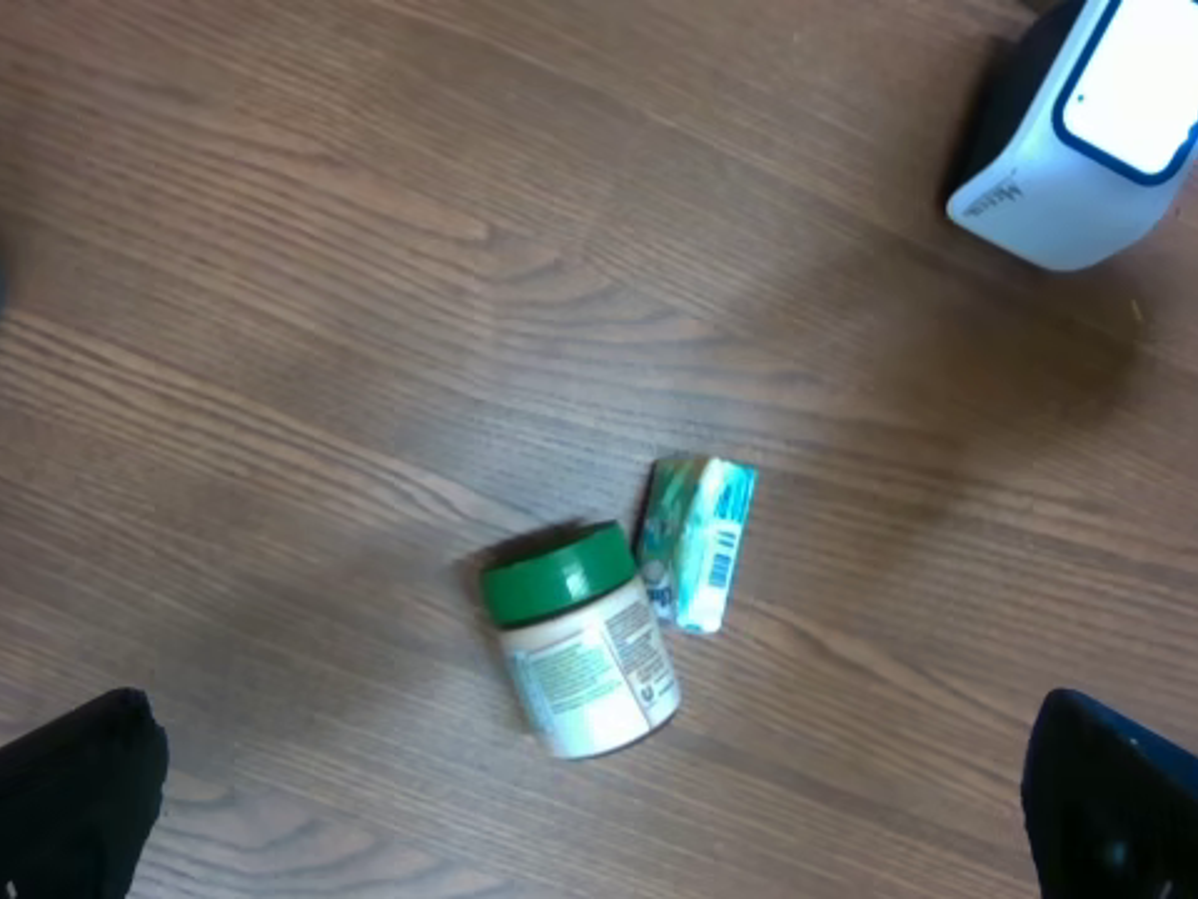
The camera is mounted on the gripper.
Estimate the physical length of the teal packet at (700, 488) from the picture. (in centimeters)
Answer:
7.2 cm
